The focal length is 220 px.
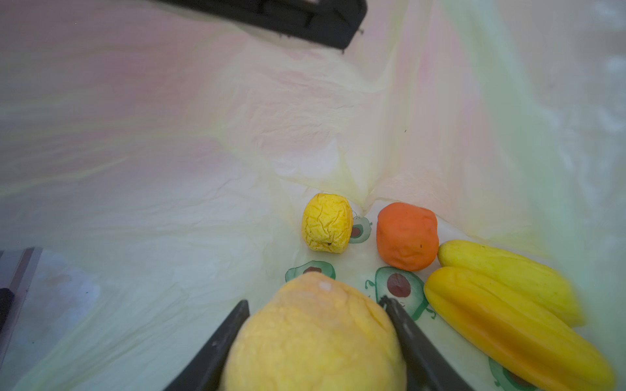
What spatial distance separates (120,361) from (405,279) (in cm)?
28.4

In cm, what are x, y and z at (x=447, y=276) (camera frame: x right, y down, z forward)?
(13.0, 8.4, 21.6)

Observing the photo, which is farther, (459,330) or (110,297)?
(110,297)

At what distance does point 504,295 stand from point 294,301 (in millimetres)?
214

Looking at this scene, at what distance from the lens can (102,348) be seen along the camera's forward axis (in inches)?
7.68

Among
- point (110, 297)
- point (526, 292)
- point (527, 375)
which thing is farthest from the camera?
point (110, 297)

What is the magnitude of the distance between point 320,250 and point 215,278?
0.128 meters

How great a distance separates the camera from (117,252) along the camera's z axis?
0.930 ft

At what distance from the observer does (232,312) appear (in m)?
0.080

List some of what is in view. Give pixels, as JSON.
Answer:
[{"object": "plastic bag", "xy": [203, 209]}]

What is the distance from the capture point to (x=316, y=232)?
0.251 meters

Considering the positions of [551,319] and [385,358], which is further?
[551,319]

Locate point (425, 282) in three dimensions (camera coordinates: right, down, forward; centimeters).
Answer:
(12.8, 10.5, 25.4)

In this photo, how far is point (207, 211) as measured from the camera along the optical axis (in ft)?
1.170

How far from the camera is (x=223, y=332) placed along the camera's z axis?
7.0 cm

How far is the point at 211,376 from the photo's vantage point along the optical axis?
57 millimetres

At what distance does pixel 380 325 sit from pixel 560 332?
19.8cm

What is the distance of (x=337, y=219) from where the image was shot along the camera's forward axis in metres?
0.250
